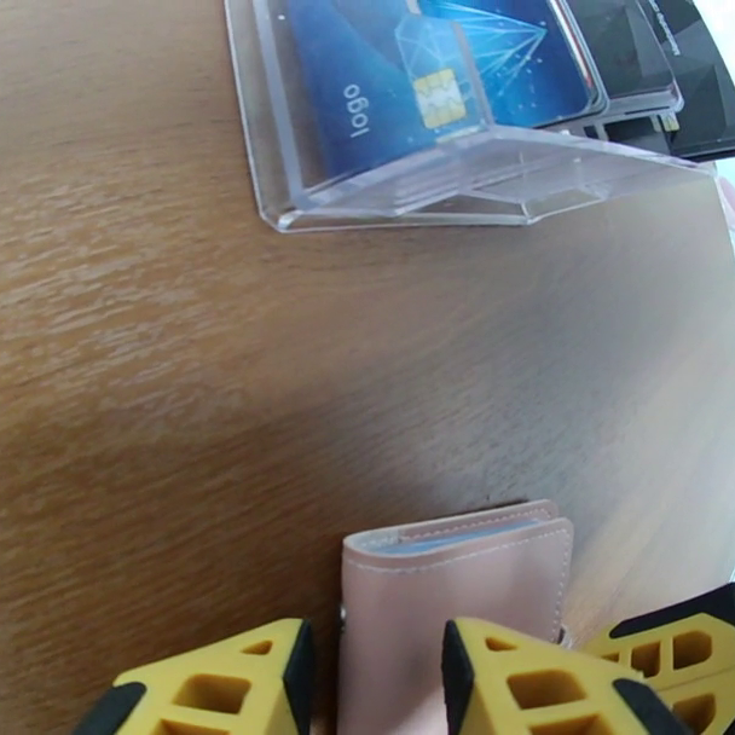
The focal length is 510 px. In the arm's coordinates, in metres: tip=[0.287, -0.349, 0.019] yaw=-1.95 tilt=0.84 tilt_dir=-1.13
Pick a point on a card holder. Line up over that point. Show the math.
Card holder: pixel (455, 580)
Spot straight below the gripper: (397, 629)
Gap right in the image ~ 0.010 m
Gap up in the image ~ 0.010 m
Image right, in the arm's axes = (cos(yaw), sin(yaw)) = (cos(-1.95), sin(-1.95)) = (-0.370, -0.929)
Image up, in the arm's axes = (-sin(yaw), cos(yaw)) = (0.929, -0.370)
Move = gap right * image right + gap up * image up = 0.010 * (-0.370, -0.929) + 0.010 * (0.929, -0.370) = (0.006, -0.013) m
New position = tip + move = (0.287, -0.349) + (0.006, -0.013) = (0.293, -0.362) m
Length of the move = sqrt(0.006**2 + (-0.013)**2) = 0.014 m
Lined up before moving (within 0.02 m)? 0.014 < 0.02, so yes
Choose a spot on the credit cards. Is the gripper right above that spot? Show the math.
Credit cards: pixel (432, 85)
Spot straight below the gripper: (397, 629)
Gap right in the image ~ -0.011 m, ignoring height (the point only appears right of the landing spot because of the viewpoint)
Gap up in the image ~ 0.097 m
Image right, in the arm's axes = (cos(yaw), sin(yaw)) = (cos(-1.95), sin(-1.95)) = (-0.370, -0.929)
Image up, in the arm's axes = (-sin(yaw), cos(yaw)) = (0.929, -0.370)
Move = gap right * image right + gap up * image up = -0.011 * (-0.370, -0.929) + 0.097 * (0.929, -0.370) = (0.094, -0.026) m
New position = tip + move = (0.287, -0.349) + (0.094, -0.026) = (0.381, -0.375) m
Length of the move = sqrt(0.094**2 + (-0.026)**2) = 0.098 m
Lined up (within 0.02 m)? 0.098 >= 0.02, so no
